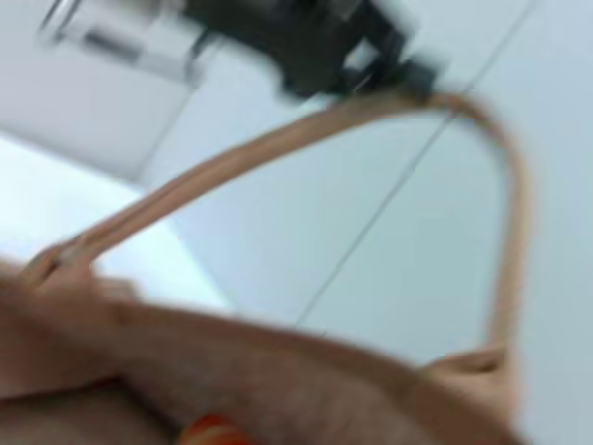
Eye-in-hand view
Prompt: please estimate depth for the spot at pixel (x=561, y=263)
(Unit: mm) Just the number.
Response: 469

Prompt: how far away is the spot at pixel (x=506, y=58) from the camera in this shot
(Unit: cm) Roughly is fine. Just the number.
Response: 55

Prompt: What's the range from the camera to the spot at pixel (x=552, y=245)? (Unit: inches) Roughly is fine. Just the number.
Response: 19

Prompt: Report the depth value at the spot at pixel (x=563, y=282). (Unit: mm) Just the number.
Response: 465

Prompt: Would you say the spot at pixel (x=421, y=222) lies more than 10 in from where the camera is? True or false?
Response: True

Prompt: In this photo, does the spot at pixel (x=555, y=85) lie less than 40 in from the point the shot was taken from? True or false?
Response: True

